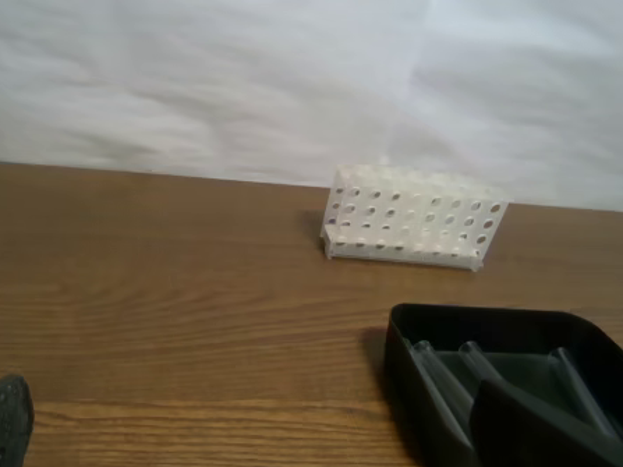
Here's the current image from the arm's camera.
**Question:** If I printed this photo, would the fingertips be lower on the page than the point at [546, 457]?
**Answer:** Nope

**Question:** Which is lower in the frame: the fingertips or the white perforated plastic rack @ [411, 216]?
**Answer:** The fingertips

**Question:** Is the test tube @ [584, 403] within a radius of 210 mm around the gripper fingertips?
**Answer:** Nope

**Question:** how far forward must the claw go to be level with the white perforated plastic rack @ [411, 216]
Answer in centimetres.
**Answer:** About 38 cm

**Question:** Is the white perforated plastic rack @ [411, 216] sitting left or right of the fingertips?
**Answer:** Right

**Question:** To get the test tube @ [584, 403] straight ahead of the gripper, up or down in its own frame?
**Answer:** Down

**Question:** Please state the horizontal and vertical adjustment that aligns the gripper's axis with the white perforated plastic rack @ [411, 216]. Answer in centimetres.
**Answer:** Right: 16 cm, then down: 12 cm

